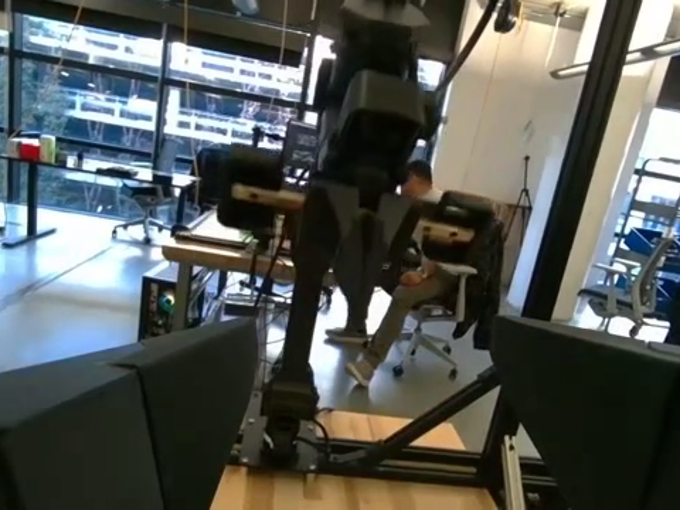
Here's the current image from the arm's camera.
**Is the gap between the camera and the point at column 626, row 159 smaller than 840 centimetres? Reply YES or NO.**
YES

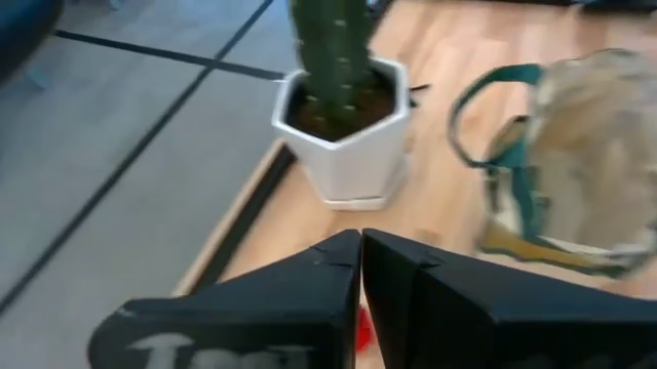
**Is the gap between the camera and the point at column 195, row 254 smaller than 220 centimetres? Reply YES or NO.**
YES

